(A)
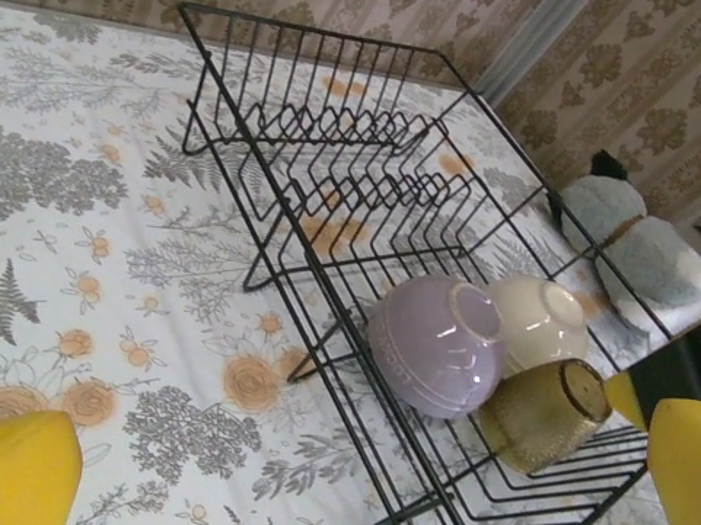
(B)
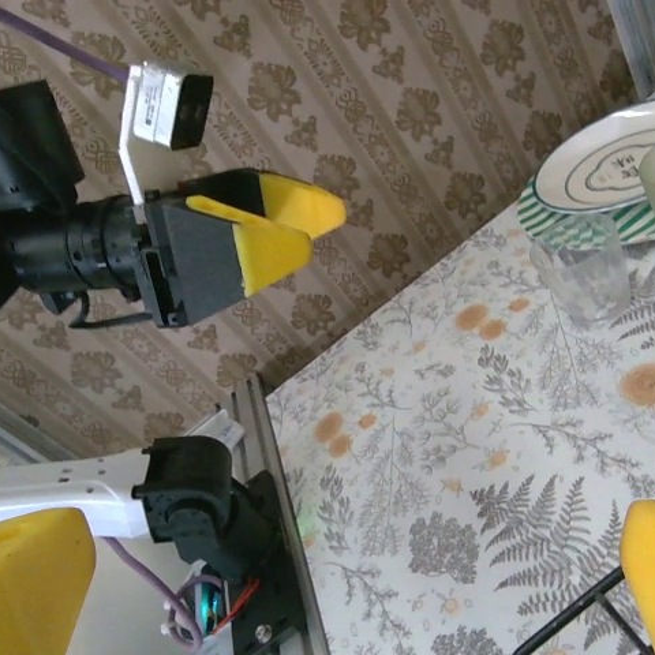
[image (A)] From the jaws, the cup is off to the right as seen in the photo.
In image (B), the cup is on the right.
